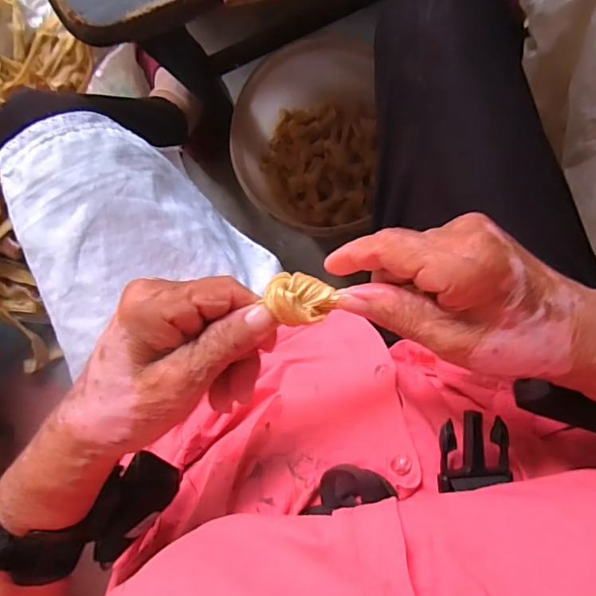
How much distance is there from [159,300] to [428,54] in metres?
0.266

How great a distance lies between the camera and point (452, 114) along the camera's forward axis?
0.338 meters

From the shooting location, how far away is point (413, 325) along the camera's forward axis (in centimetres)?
22.2

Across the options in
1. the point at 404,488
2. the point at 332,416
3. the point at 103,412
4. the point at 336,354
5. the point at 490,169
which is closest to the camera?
the point at 103,412

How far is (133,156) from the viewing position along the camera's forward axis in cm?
40.3

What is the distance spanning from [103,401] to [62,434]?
0.092 feet

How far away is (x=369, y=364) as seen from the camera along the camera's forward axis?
1.080 ft

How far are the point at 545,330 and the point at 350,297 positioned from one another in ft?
0.281

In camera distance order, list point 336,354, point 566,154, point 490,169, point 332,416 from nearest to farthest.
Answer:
point 332,416 → point 490,169 → point 336,354 → point 566,154

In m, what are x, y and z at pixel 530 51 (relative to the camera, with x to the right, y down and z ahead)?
(0.269, -0.285, 0.557)

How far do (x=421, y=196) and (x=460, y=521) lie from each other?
23.4 cm

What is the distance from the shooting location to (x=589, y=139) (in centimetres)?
57.1

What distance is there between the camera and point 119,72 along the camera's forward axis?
2.515 feet

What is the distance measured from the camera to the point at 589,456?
0.284 metres

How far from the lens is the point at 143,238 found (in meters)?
0.388

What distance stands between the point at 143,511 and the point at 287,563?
12.5 centimetres

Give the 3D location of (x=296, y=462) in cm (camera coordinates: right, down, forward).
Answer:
(-0.1, 9.3, 27.1)

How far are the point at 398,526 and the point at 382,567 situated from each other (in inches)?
0.66

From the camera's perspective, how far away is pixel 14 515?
0.232 meters

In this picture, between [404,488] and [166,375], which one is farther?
[404,488]

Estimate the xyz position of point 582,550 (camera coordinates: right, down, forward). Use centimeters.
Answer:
(11.5, 10.2, 19.4)

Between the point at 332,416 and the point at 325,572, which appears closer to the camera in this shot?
the point at 325,572

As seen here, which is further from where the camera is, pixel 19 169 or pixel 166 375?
pixel 19 169
